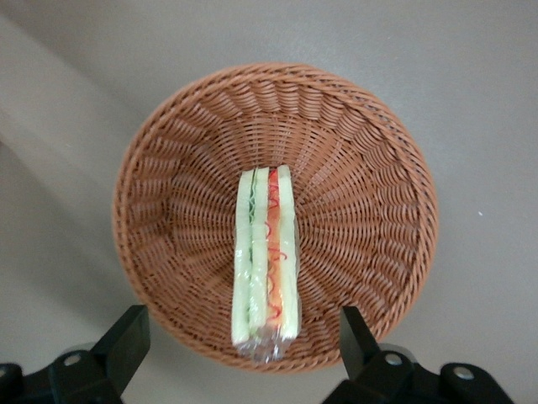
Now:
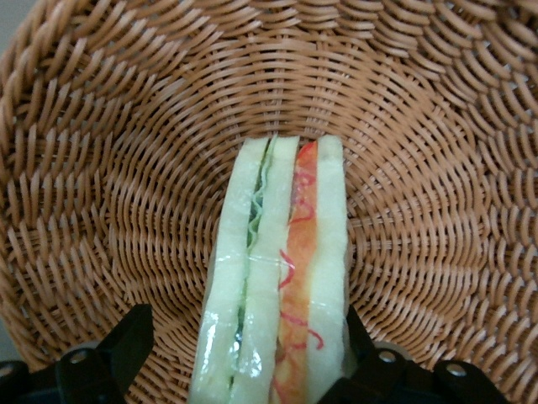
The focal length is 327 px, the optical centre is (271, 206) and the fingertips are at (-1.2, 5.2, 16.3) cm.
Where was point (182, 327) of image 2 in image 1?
[220, 281]
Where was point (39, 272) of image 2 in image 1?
[143, 255]
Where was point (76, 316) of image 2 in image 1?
[163, 278]
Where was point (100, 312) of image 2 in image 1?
[174, 277]
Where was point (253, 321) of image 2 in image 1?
[256, 253]
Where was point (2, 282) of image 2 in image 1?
[129, 260]
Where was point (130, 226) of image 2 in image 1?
[185, 226]
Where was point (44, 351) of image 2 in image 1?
[151, 296]
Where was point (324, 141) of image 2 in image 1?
[280, 168]
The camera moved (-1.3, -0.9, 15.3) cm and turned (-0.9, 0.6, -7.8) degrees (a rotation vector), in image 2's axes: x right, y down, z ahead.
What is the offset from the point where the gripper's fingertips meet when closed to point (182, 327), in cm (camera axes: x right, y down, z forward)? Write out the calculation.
Match in image 1: (220, 281)
Lens distortion: small
With the camera's turn undone = (220, 281) rotated by (0.9, -0.6, 7.8) degrees = (207, 268)
Shift in y = 268 − 327 = -59 px
Pixels from centre = 268 − 206 = 62 px
Depth = (focal length × move down − pixels from centre × move ahead) ÷ shift = (327 × (-0.9) − 62 × 15.3) ÷ (-59) = (-294.3 − 948.6) ÷ (-59) = -1242.9 ÷ (-59) = 21.1 cm
Right of the camera = (x − centre x) × depth ÷ focal length = (182 − 271) × 21.1 ÷ 327 = -5.7 cm
Down from the camera = (y − centre y) × depth ÷ focal length = (327 − 206) × 21.1 ÷ 327 = 7.8 cm
From the fingertips = (right, down, depth) − fingertips = (-5.7, 7.8, 21.1) − (-1.2, 5.2, 16.3) = (-4.5, 2.6, 4.8) cm
Would the fingertips close on that exact spot? no
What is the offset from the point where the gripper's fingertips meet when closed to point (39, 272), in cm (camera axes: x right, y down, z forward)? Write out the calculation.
Match in image 1: (143, 255)
Lens distortion: small
With the camera's turn undone = (143, 255) rotated by (0.9, -0.6, 7.8) degrees = (134, 232)
Shift in x = 134 − 39 = 95 px
Pixels from centre = 134 − 271 = -137 px
Depth = (focal length × move right − pixels from centre × move ahead) ÷ shift = (327 × (-1.3) − (-137) × 15.3) ÷ 95 = (-425.1 − (-2096.1)) ÷ 95 = 1671 ÷ 95 = 17.6 cm
Right of the camera = (x − centre x) × depth ÷ focal length = (39 − 271) × 17.6 ÷ 327 = -12.5 cm
Down from the camera = (y − centre y) × depth ÷ focal length = (272 − 206) × 17.6 ÷ 327 = 3.6 cm
From the fingertips = (right, down, depth) − fingertips = (-12.5, 3.6, 17.6) − (-1.2, 5.2, 16.3) = (-11.3, -1.6, 1.3) cm
Would the fingertips close on that exact spot? no
